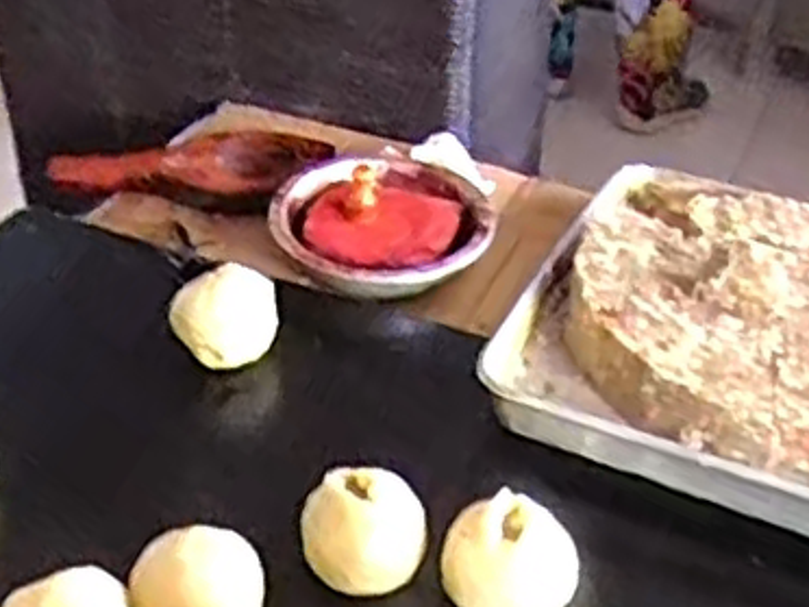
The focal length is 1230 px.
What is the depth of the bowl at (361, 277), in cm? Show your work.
Opposite edges: (267, 226), (497, 226)
Real span ≈ 19.8 cm
Span in pixels = 497 - 267 = 230 px
Distance from the camera = focal length · real span / span in pixels = 1230 · 19.8 / 230 = 105.9 cm
